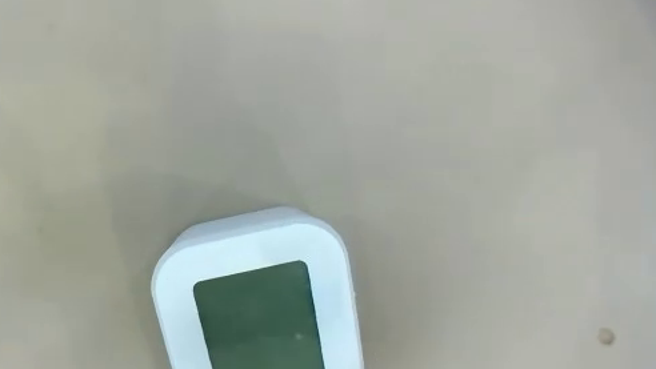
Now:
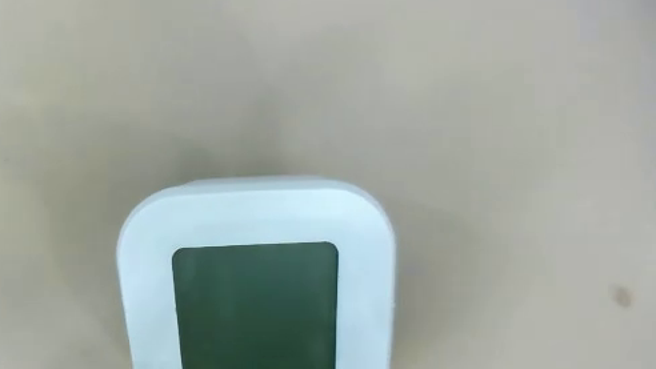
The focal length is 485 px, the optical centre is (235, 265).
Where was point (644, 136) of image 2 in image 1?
[628, 188]
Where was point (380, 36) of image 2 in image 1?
[386, 114]
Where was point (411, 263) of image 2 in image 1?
[411, 318]
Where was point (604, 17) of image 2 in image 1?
[593, 79]
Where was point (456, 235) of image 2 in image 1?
[452, 292]
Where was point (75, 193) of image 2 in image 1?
[103, 263]
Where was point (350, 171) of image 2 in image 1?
[357, 240]
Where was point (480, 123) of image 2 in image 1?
[476, 190]
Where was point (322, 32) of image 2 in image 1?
[332, 112]
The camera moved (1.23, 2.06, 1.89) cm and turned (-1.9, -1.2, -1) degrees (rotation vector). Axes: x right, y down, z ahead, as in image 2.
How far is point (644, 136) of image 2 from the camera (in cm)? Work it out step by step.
Match in image 1: (628, 188)
Lens distortion: too large to triangulate
Estimated depth ≈ 17.7 cm
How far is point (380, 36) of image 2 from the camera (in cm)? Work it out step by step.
Match in image 1: (386, 114)
Lens distortion: too large to triangulate
Estimated depth ≈ 17.1 cm
